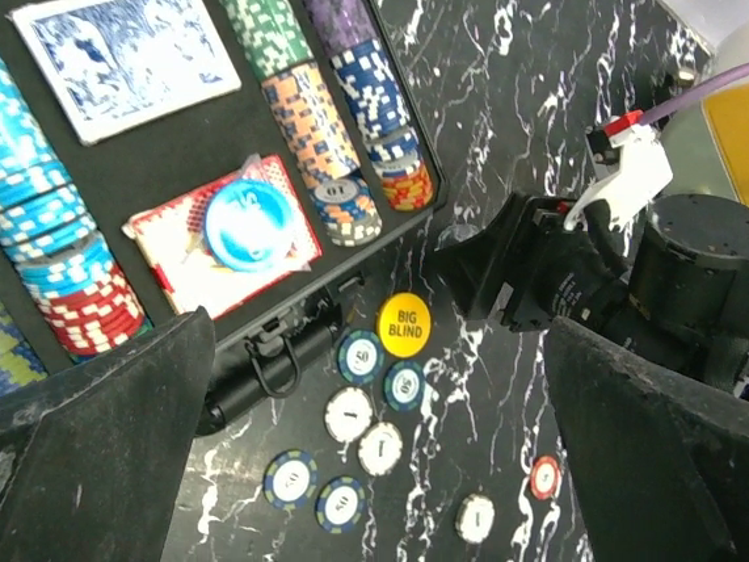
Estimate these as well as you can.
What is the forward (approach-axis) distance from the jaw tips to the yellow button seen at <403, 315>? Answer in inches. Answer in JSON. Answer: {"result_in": 6.5}
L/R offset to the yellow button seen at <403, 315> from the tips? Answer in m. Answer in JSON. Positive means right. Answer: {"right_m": 0.018}
